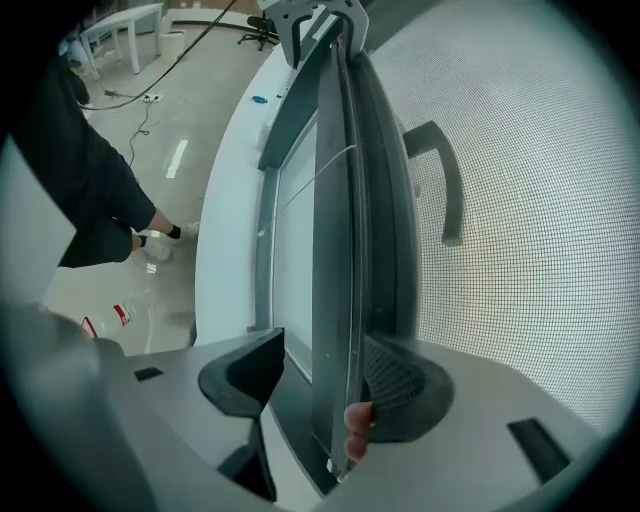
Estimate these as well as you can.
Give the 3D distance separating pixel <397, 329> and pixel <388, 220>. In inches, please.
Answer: They're about 3.0 in apart.
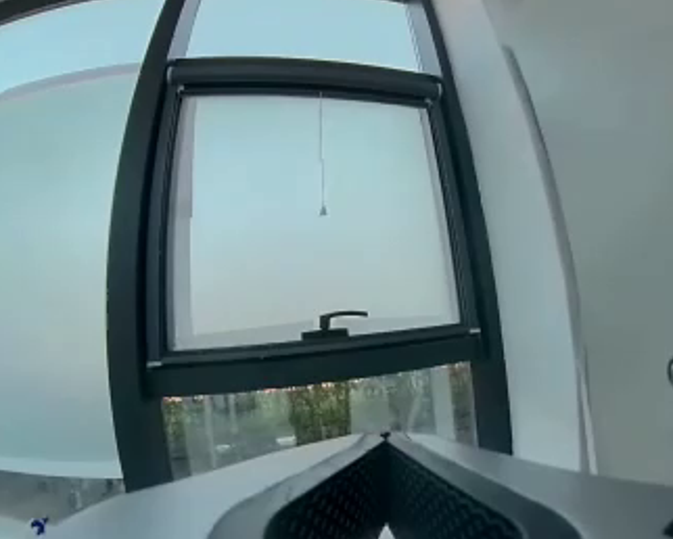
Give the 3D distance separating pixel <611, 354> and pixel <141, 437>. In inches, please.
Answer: They're about 38.1 in apart.
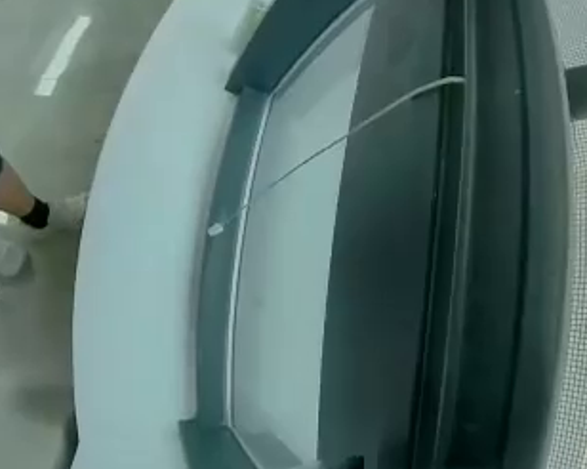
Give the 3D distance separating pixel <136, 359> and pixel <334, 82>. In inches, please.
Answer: They're about 28.1 in apart.
